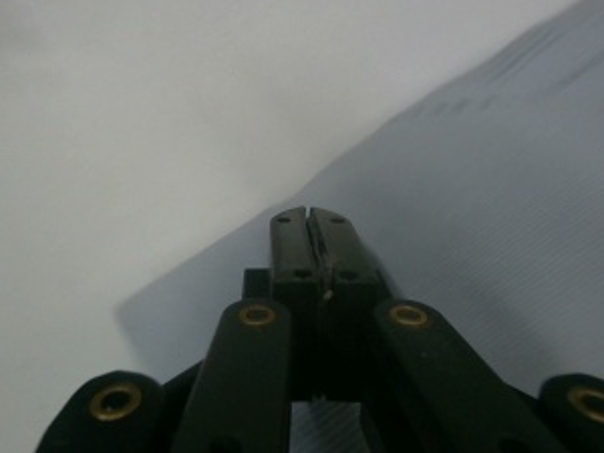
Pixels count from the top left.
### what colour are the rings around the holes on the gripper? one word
gold

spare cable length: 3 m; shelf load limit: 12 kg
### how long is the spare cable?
3 m long

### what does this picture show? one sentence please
a dark robot gripper with its jaws closed is over a bluish-grey piece of cloth lying on a white surface.

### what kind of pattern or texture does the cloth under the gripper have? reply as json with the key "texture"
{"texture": "fine diagonal lines"}

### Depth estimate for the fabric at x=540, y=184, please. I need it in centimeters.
Roughly 16.0 cm.

